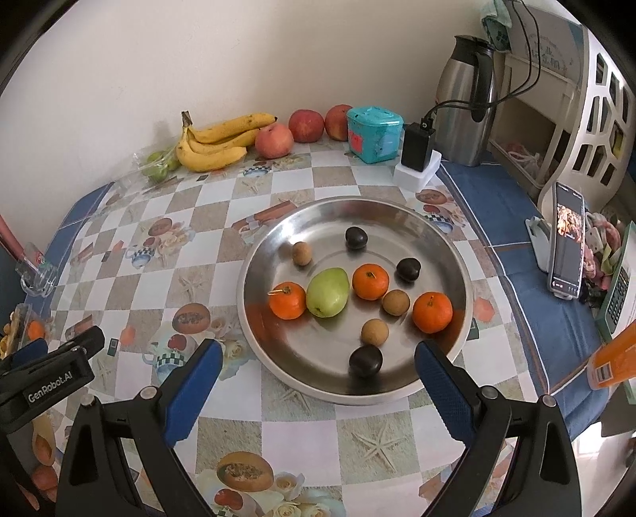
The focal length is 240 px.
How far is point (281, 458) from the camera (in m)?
0.166
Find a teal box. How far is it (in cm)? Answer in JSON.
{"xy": [374, 128], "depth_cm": 33.2}
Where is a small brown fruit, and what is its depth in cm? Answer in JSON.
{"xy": [374, 333], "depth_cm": 21.0}
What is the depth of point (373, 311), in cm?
24.3
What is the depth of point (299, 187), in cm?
36.3
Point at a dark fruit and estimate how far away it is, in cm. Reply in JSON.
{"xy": [365, 361], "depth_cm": 19.4}
